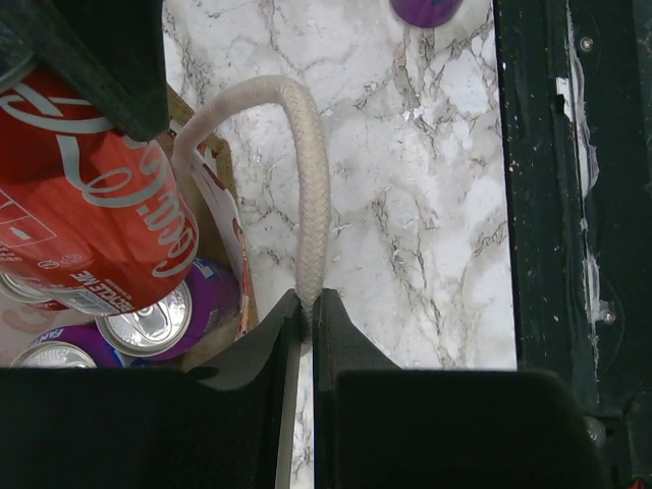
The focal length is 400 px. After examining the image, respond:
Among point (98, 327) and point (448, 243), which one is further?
point (448, 243)

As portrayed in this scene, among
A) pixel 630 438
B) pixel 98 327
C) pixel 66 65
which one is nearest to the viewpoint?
pixel 66 65

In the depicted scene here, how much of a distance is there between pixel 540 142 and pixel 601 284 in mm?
135

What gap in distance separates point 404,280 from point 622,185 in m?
0.210

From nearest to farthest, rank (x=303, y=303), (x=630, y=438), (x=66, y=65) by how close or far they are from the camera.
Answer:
(x=66, y=65) < (x=303, y=303) < (x=630, y=438)

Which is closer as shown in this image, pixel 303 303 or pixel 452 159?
pixel 303 303

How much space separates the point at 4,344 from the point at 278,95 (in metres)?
0.252

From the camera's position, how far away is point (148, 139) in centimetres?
10.1

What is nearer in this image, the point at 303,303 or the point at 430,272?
the point at 303,303

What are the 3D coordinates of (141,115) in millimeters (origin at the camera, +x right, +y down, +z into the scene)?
(-45, -32, 94)

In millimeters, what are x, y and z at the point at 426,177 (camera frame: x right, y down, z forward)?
(83, -62, 344)

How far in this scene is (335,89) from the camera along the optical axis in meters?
0.346

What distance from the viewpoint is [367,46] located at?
1.144ft

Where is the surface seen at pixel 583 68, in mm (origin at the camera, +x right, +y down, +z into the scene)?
(225, -161, 351)

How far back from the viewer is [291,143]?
1.124ft

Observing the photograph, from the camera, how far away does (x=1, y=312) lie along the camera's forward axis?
253 millimetres

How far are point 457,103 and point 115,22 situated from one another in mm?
320

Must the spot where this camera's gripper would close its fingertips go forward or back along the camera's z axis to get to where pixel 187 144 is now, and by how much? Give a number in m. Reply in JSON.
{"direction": "forward", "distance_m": 0.034}

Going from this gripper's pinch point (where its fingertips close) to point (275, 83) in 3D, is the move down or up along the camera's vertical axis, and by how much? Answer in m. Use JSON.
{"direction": "up", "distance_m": 0.072}

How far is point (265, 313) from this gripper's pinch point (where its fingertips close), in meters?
0.194

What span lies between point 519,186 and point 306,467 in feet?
1.117

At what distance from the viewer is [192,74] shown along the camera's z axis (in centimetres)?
34.3

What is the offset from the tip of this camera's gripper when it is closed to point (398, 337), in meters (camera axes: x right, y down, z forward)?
(0.065, 0.056, 0.188)

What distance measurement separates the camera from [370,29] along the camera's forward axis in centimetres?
34.9

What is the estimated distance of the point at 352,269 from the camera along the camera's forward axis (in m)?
0.339

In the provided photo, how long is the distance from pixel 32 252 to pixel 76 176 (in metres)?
0.031

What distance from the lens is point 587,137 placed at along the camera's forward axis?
0.348m
